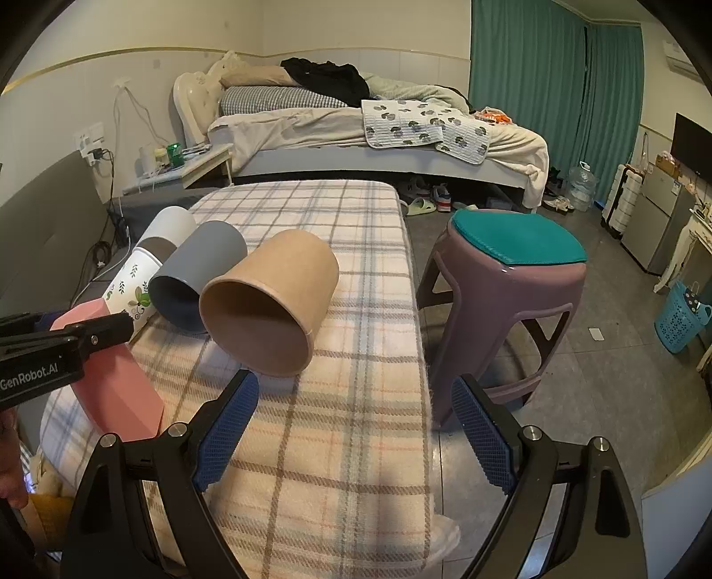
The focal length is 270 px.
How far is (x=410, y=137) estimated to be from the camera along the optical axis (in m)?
1.17

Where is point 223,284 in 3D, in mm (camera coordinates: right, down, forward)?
(-86, -10, 164)

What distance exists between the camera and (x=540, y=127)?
6.925 feet

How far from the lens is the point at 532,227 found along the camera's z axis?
473 millimetres

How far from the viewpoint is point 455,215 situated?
48.3 cm

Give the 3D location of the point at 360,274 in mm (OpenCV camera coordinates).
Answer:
(6, -26, 284)

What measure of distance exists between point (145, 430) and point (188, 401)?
47 millimetres

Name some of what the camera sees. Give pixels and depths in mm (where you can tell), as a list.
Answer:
- purple stool (507, 285): 385 mm
- pink cup (113, 383)

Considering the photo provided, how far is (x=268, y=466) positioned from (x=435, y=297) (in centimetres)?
61.8

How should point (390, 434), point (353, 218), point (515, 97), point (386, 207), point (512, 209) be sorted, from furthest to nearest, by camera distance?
point (515, 97), point (512, 209), point (386, 207), point (353, 218), point (390, 434)

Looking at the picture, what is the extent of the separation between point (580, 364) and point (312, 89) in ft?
6.07

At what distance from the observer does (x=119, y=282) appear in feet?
0.62

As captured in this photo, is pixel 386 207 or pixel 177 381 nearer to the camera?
pixel 177 381

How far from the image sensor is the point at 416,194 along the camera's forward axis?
153.1 cm

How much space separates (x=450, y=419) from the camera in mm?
655

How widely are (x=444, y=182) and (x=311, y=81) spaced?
40.43 inches

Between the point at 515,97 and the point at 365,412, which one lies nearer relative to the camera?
the point at 365,412

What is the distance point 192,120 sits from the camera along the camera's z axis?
3.555ft
